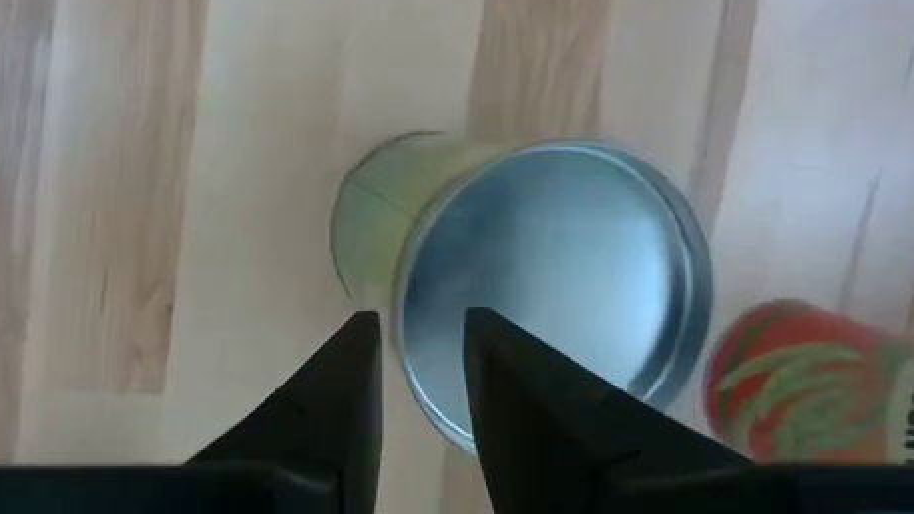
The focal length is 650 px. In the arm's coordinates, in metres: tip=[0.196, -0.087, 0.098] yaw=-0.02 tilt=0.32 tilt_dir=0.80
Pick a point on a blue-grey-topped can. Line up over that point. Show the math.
Blue-grey-topped can: pixel (544, 232)
Going straight down, the gripper lands at: (326, 251)
Error right in the image ≈ 0.033 m
Error up in the image ≈ 0.016 m
Image right, in the arm's axes = (cos(yaw), sin(yaw)) = (cos(-0.02), sin(-0.02)) = (1.000, -0.020)
Image up, in the arm's axes = (-sin(yaw), cos(yaw)) = (0.020, 1.000)
Move = error right × image right + error up × image up = 0.033 × (1.000, -0.020) + 0.016 × (0.020, 1.000) = (0.033, 0.015) m
New position = tip + move = (0.196, -0.087) + (0.033, 0.015) = (0.229, -0.072) m
Distance to move = √(0.033² + 0.015²) = 0.036 m
Already lined up (within 0.02 m)? 0.036 ≥ 0.02, so no
